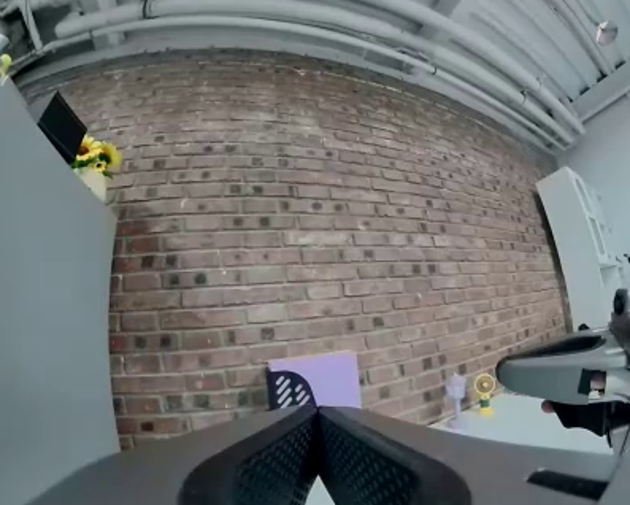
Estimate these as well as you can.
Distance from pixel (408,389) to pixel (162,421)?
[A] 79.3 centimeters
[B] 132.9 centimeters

[A] 79.3 centimeters

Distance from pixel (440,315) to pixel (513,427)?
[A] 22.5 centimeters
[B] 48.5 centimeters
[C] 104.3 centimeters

[B] 48.5 centimeters

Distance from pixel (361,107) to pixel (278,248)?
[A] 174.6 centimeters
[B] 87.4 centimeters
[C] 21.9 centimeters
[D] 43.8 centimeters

[B] 87.4 centimeters

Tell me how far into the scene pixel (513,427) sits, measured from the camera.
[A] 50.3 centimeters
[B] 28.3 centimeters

[A] 50.3 centimeters

